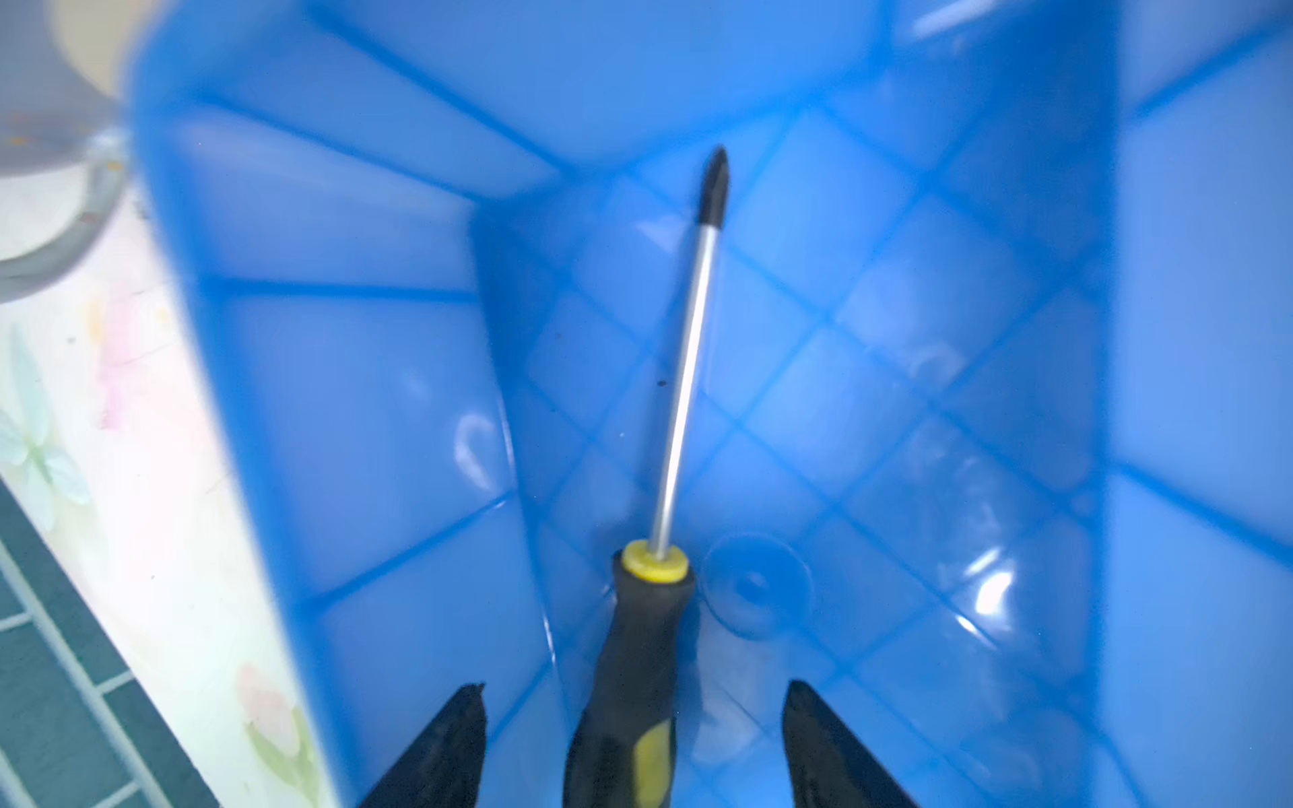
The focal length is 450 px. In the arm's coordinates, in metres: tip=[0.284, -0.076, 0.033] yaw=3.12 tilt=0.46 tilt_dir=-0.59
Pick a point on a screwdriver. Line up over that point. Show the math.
Screwdriver: at (621, 755)
Going straight down, the gripper lands at: (641, 669)
Offset right in the picture ≈ -0.001 m
Offset up in the picture ≈ -0.014 m
Picture right, in the arm's axes = (cos(yaw), sin(yaw)) = (cos(3.12), sin(3.12)) = (-1.000, 0.022)
Picture up, in the arm's axes = (-sin(yaw), cos(yaw)) = (-0.022, -1.000)
Move = offset right × picture right + offset up × picture up = -0.001 × (-1.000, 0.022) + (-0.014) × (-0.022, -1.000) = (0.001, 0.014) m
New position = tip + move = (0.284, -0.076) + (0.001, 0.014) = (0.285, -0.062) m
Distance to move = √(0.001² + 0.014²) = 0.014 m
Lined up already (within 0.02 m)? 0.014 < 0.02, so yes
